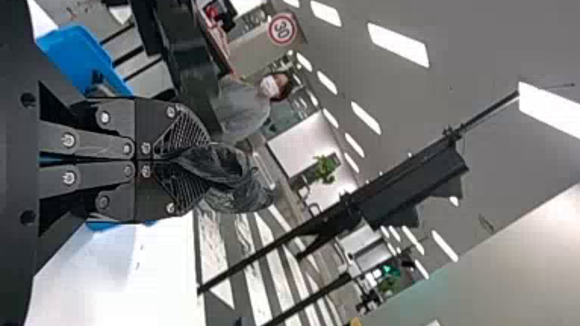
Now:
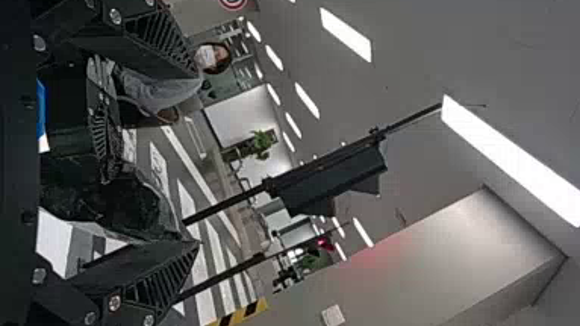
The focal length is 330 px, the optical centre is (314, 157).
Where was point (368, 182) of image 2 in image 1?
[451, 184]
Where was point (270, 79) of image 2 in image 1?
[325, 104]
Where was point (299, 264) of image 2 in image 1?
[379, 287]
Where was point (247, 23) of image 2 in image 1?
[297, 55]
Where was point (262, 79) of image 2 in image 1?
[318, 106]
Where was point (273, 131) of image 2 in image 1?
[335, 154]
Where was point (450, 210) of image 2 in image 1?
[547, 207]
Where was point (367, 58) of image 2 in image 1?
[424, 64]
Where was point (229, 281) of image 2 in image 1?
[313, 306]
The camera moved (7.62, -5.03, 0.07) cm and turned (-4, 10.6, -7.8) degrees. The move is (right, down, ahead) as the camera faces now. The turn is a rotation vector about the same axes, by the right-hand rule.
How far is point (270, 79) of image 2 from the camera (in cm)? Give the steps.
Same point in image 1: (325, 104)
Lens distortion: small
Corrected for the turn = (325, 104) rotated by (4, -10.6, 7.8) degrees = (272, 77)
Parallax in x = 272 − 270 = 2 px, too small to triangulate
Depth ≈ 841.1 cm
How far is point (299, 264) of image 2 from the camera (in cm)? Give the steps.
Same point in image 1: (379, 287)
Lens distortion: small
Corrected for the turn = (379, 287) rotated by (4, -10.6, 7.8) degrees = (301, 263)
Parallax in x = 301 − 299 = 2 px, too small to triangulate
Depth ≈ 842.4 cm
